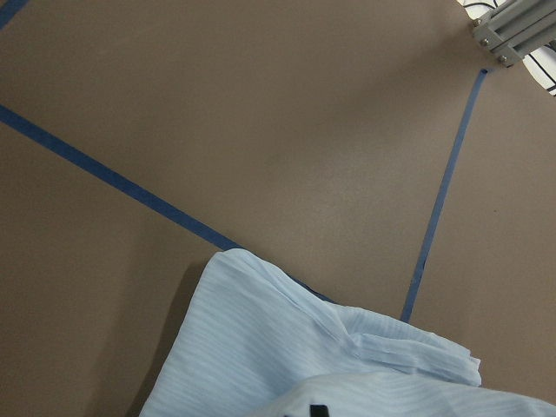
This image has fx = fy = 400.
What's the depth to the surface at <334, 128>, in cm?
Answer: About 38.0 cm.
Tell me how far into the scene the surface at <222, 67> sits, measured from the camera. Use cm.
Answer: Somewhere near 34.7 cm.
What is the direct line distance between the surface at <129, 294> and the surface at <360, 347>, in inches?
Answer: Around 7.5 in.
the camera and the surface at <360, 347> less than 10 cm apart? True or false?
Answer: false
